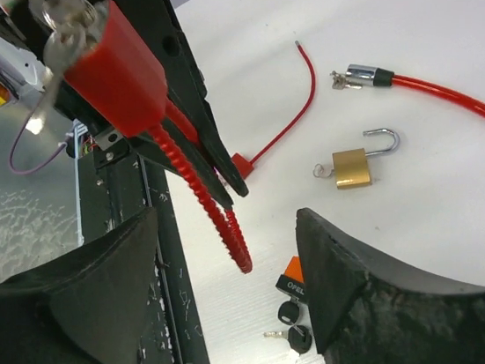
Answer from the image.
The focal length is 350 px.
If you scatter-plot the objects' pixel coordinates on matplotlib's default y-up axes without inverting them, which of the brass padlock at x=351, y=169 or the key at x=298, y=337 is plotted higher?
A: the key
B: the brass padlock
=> A
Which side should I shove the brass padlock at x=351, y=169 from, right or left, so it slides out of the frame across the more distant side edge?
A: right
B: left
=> A
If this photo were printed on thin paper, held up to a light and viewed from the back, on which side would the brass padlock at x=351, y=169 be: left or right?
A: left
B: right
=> A
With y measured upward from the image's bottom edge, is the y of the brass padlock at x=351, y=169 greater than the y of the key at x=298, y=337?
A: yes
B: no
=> A
